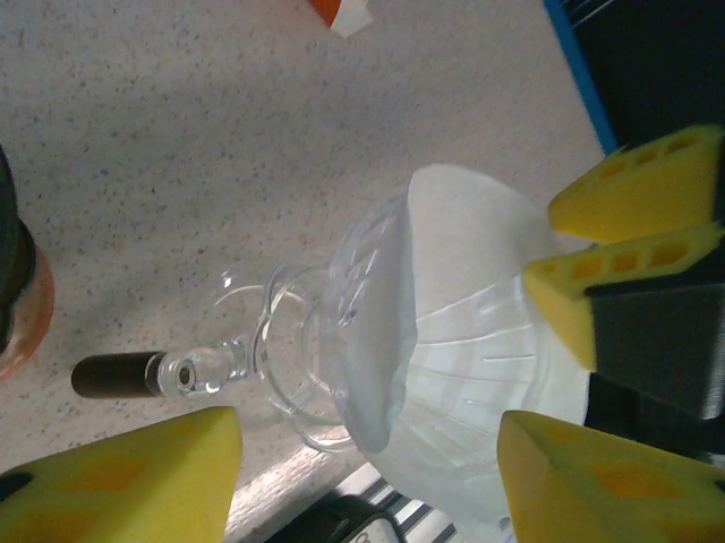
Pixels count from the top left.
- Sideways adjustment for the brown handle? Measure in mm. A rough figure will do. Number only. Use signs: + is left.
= +122
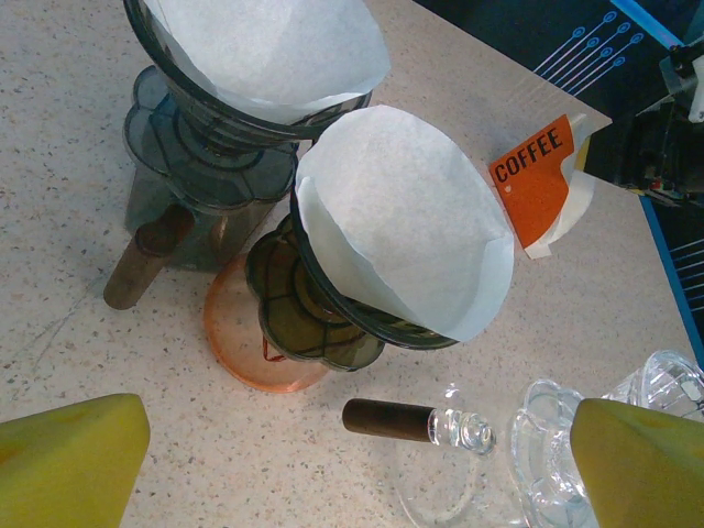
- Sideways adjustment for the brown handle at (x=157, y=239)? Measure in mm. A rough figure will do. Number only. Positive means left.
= +96
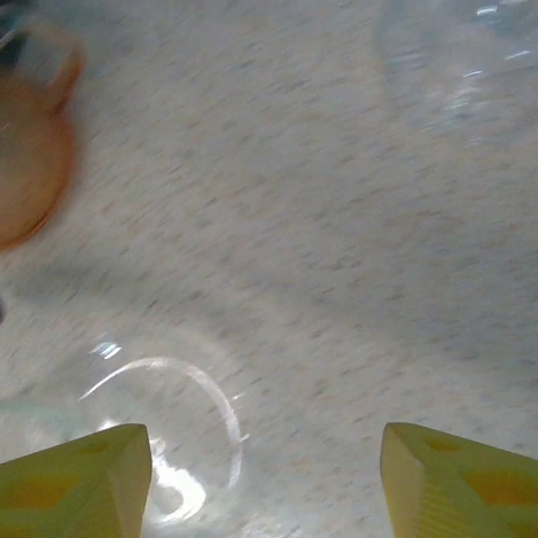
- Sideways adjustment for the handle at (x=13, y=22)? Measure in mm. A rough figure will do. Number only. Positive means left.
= +145
